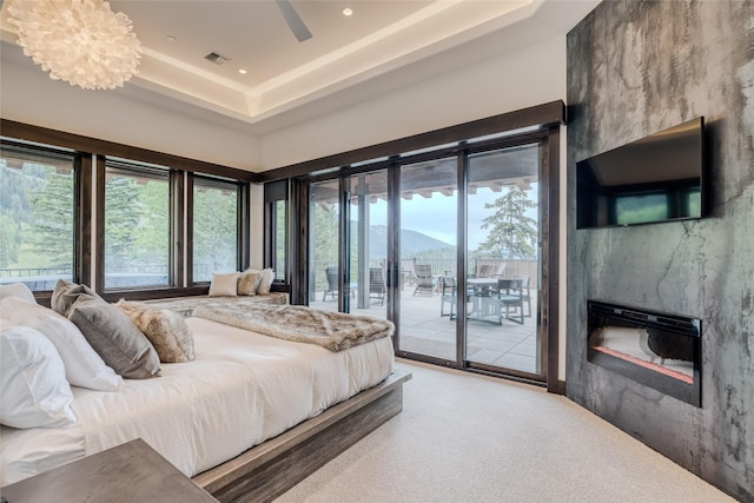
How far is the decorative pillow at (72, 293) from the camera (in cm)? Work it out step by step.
Opposite edges: (51, 297), (101, 297)
True size ~ 27.5 cm
Size in pixels = 101 - 51 = 50 px
Focal length ~ 350 px
Distance = focal length * true size / size in pixels = 350 * 27.5 / 50 = 192.5 cm
